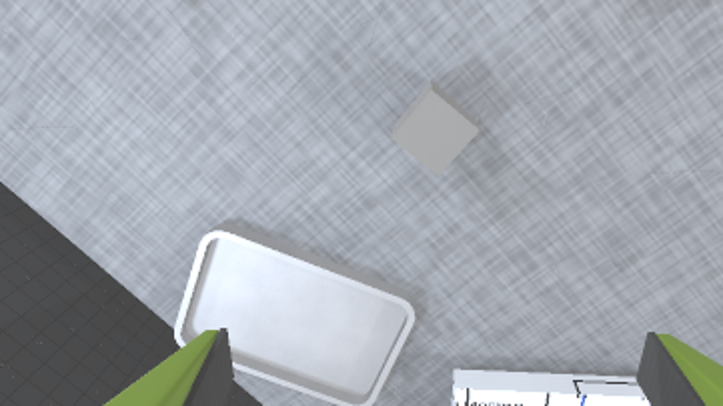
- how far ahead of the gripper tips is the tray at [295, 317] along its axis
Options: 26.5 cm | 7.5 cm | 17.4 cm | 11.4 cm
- 17.4 cm
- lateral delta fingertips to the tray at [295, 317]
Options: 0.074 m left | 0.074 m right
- 0.074 m left
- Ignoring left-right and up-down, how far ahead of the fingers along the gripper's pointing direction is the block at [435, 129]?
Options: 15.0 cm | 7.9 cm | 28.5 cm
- 15.0 cm
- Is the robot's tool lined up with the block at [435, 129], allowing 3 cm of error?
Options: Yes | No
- Yes
